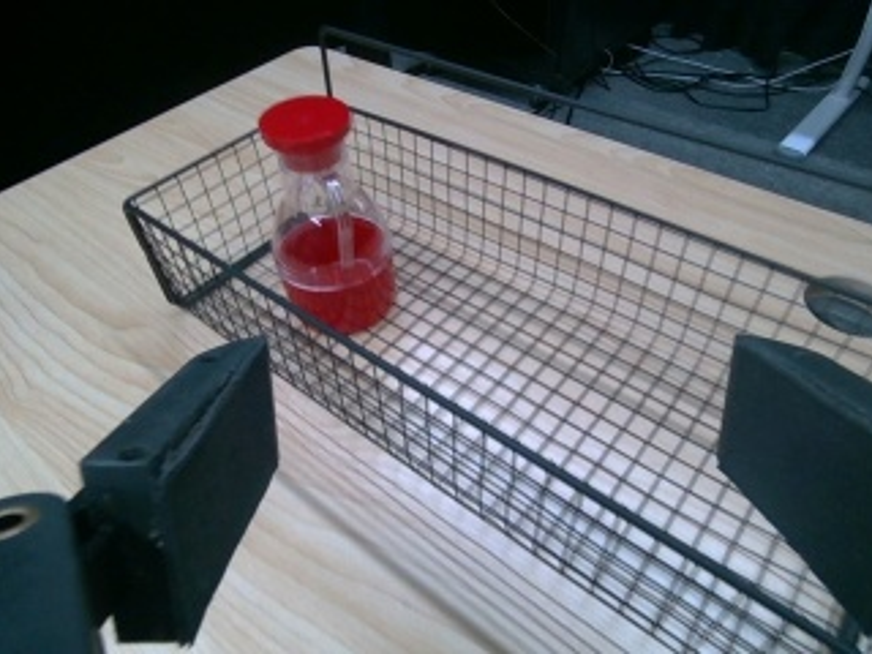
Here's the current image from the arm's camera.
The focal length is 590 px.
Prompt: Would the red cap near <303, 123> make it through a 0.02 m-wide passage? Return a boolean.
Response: false

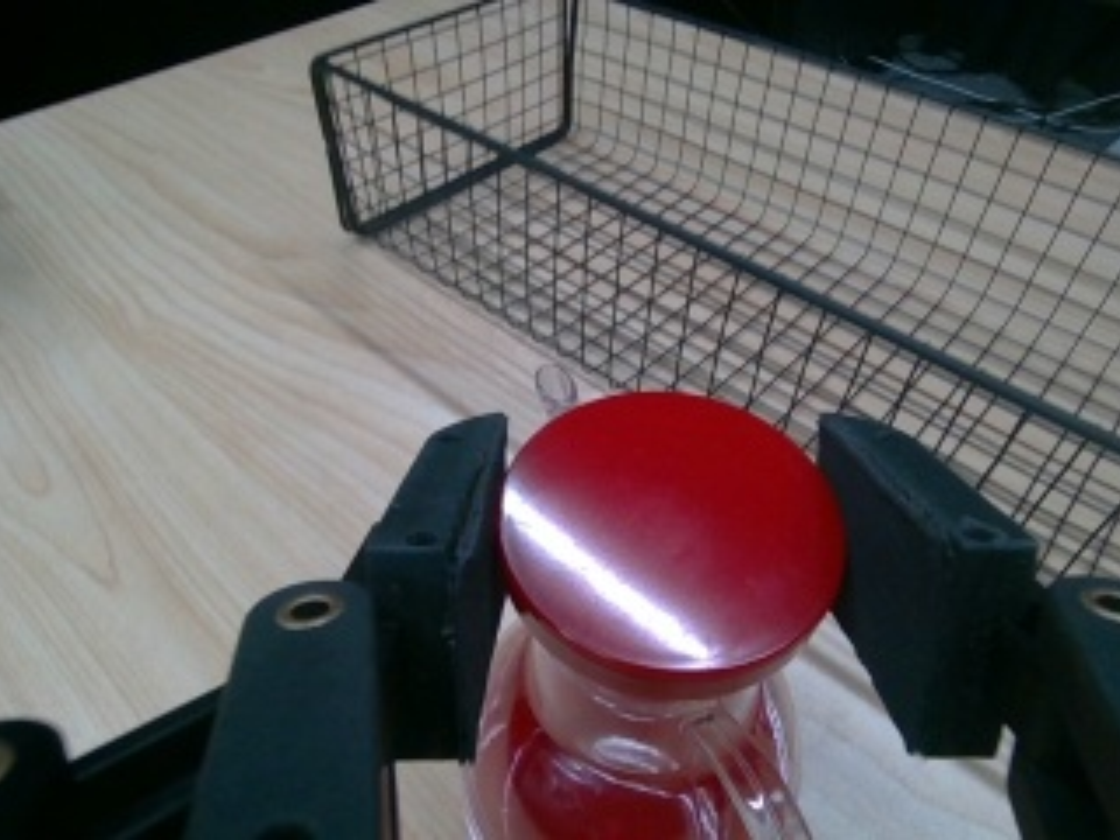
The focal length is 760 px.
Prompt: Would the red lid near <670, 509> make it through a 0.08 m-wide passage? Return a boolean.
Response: true

